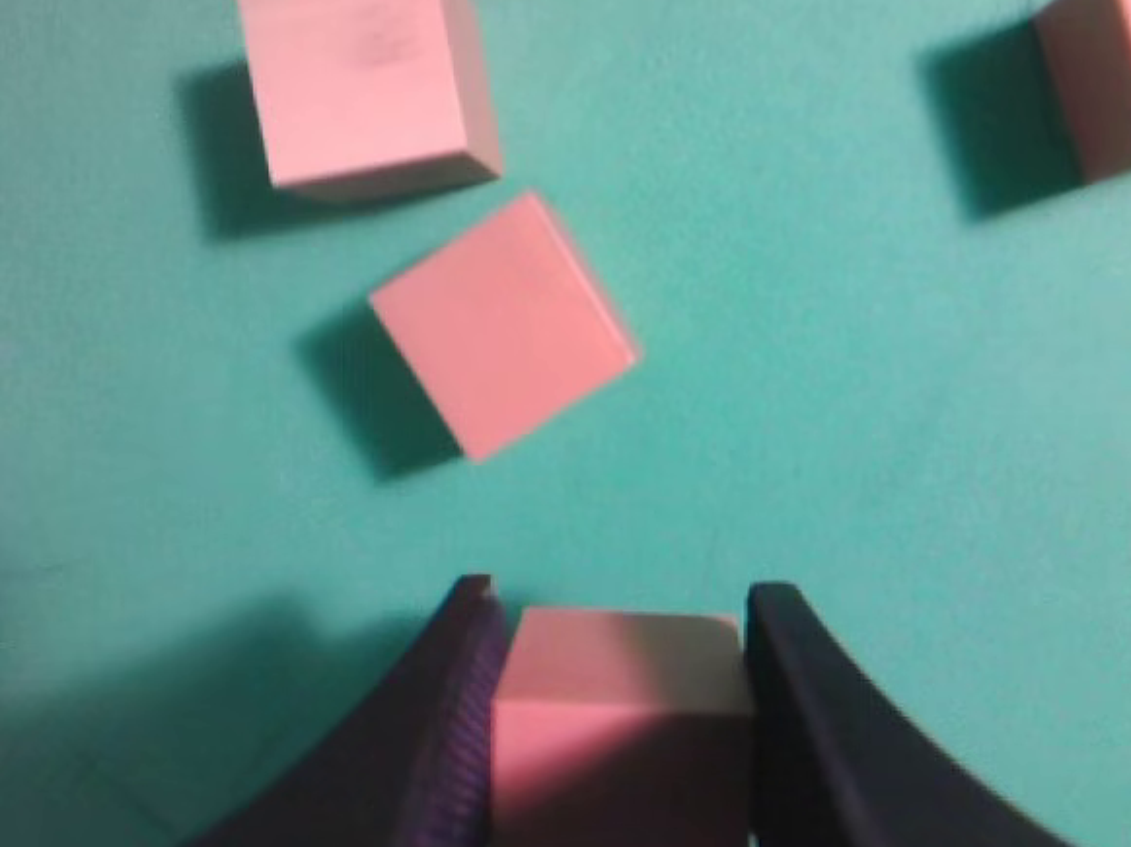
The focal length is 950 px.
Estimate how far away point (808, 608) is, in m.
0.109
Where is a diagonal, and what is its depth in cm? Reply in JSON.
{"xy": [503, 324], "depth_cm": 14.3}
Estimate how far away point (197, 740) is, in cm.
18.1
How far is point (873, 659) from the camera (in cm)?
17.3
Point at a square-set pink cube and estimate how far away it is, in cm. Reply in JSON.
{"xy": [363, 69], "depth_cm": 14.1}
